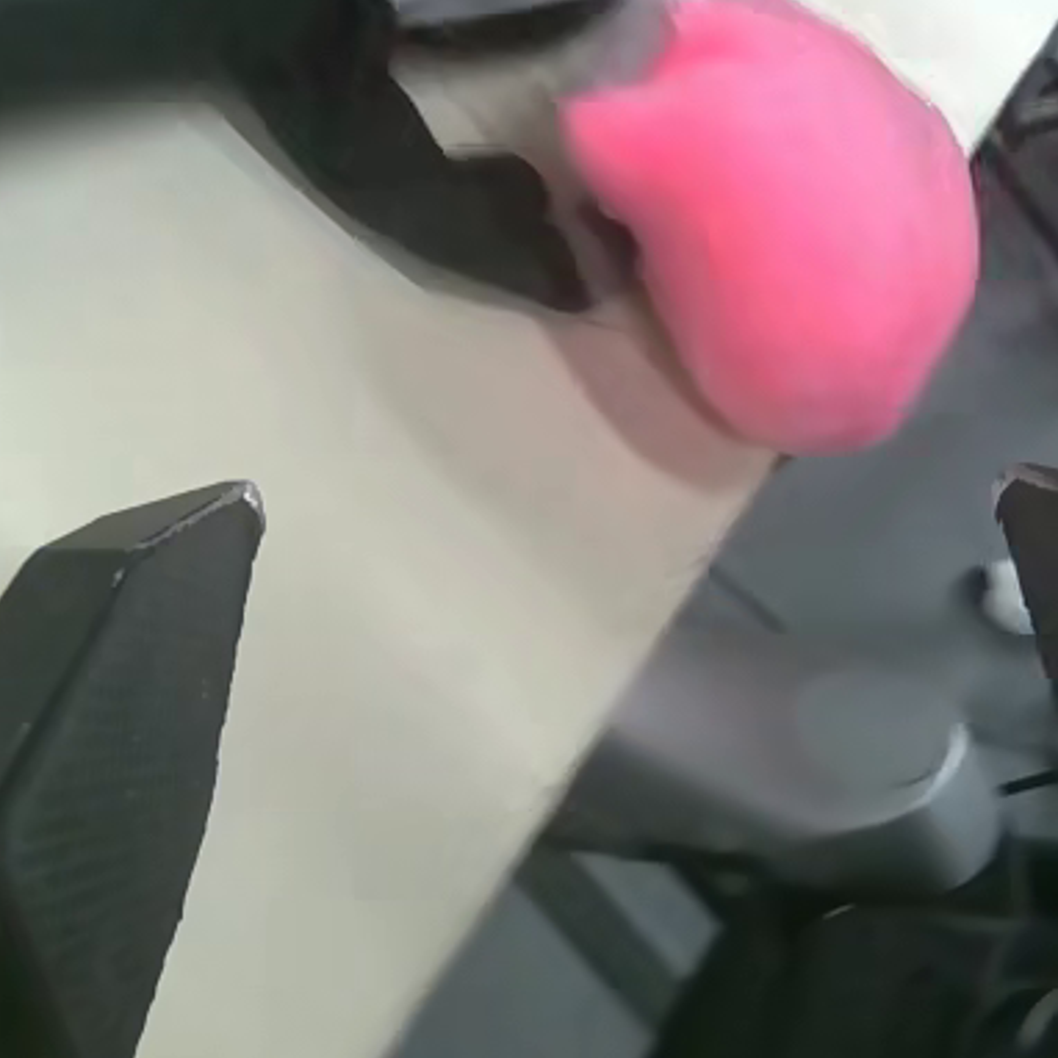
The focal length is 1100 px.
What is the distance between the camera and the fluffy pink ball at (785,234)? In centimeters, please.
roughly 18.7 centimeters

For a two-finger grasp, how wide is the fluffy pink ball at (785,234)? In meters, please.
roughly 0.077 meters

